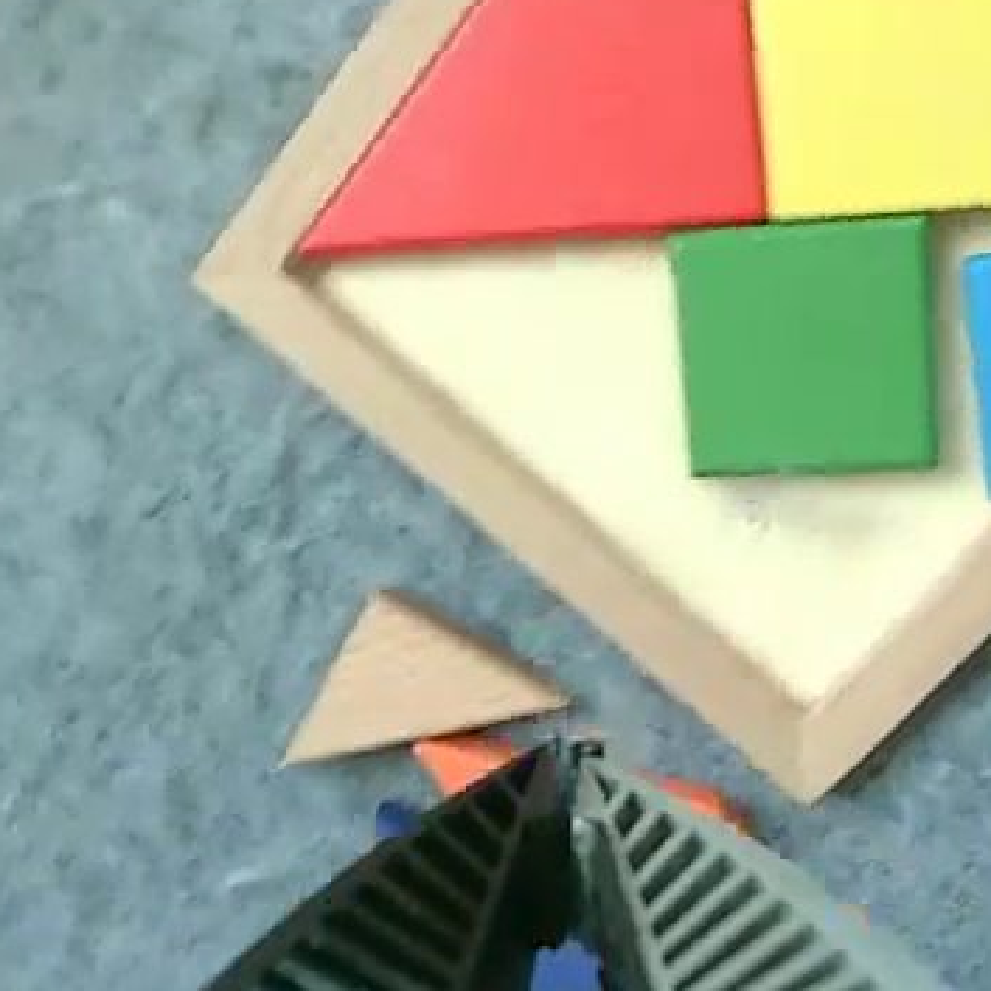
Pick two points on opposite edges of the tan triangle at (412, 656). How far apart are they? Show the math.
Physical span: about 2.3 cm
Endpoints: (400, 593), (429, 736)
Span in pixels = sqrt((429 - 400)^2 + (736 - 593)^2) = 146 px
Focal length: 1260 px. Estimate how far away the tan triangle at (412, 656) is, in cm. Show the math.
Distance = focal length * physical span / span in pixels = 1260 * 2.3 / 146 = 19.8 cm
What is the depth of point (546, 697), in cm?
19.5
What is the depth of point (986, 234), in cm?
17.4
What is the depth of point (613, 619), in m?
0.190
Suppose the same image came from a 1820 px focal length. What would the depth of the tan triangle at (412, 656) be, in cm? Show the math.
Distance = focal length * physical span / span in pixels = 1820 * 2.3 / 146 = 28.7 cm
